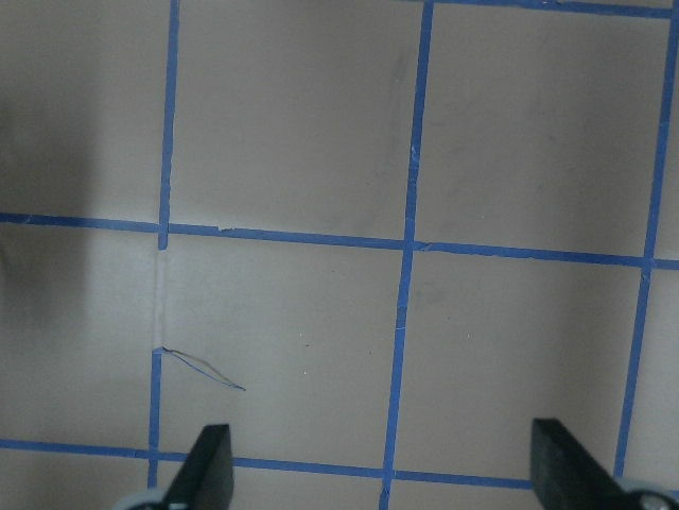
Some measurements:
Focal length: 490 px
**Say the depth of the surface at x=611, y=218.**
487 millimetres

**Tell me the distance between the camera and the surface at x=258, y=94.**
482 millimetres

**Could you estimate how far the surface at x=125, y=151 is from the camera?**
489 millimetres

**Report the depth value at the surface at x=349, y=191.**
489 millimetres

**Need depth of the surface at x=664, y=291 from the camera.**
493 millimetres

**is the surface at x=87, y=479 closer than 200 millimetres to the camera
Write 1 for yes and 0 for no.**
0

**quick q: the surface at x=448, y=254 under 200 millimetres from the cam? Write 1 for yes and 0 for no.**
0

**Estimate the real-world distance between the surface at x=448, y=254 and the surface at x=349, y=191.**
117 millimetres

